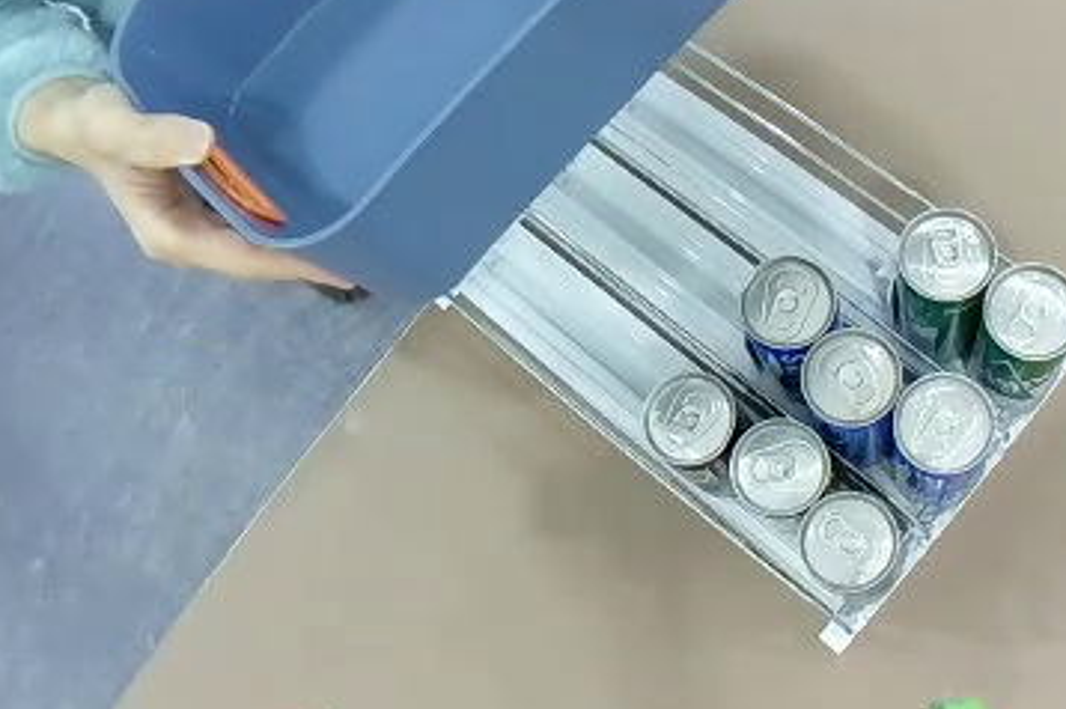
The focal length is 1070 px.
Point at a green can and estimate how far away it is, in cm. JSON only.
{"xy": [945, 254], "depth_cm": 53.7}
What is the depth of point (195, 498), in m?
1.788
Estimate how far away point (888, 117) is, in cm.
70.6
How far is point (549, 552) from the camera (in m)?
0.697
